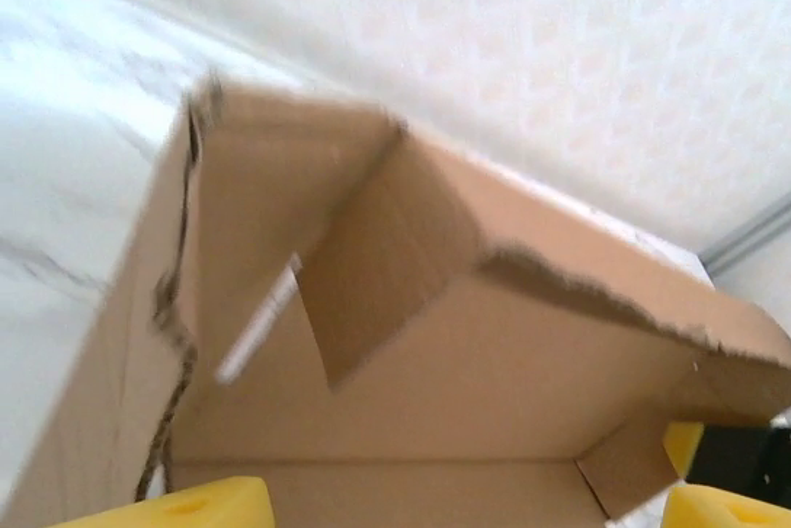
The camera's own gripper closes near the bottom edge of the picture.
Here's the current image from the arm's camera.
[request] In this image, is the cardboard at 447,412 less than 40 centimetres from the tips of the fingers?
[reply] Yes.
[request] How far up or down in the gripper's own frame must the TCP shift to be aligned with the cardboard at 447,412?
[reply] Down 8.6 centimetres.
